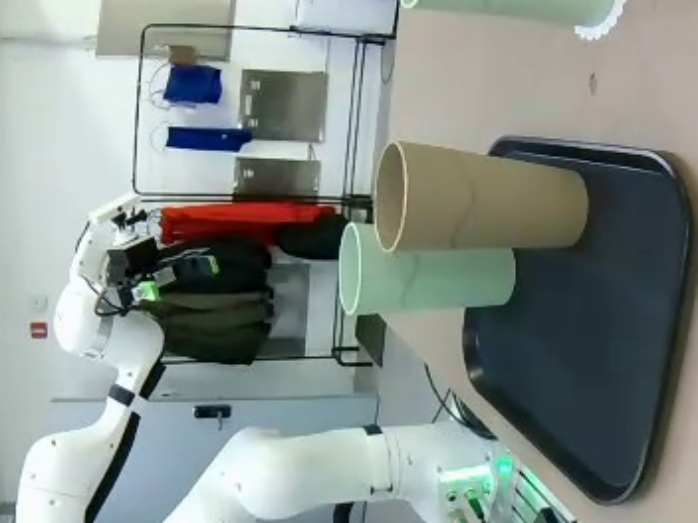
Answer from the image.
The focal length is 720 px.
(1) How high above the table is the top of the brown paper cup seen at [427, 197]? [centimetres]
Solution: about 15.8 centimeters
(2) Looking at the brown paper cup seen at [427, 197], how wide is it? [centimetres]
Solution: about 6.8 centimeters
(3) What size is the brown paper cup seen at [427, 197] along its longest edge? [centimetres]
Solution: about 17.0 centimeters
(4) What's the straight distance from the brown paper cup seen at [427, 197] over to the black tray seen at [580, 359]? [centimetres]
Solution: about 18.7 centimeters
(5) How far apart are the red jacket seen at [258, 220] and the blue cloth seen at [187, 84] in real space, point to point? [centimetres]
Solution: about 89.6 centimeters
